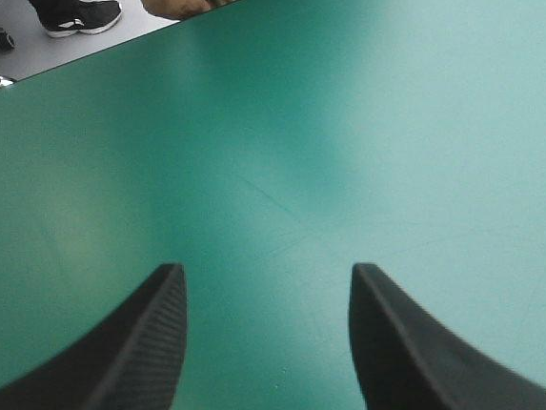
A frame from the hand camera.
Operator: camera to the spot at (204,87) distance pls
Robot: 53.4 cm
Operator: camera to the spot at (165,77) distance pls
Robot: 54.6 cm
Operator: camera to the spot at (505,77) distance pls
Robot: 48.8 cm
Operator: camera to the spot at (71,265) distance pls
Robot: 47.3 cm
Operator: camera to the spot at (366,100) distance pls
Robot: 50.0 cm
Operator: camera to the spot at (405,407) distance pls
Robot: 8.2 cm
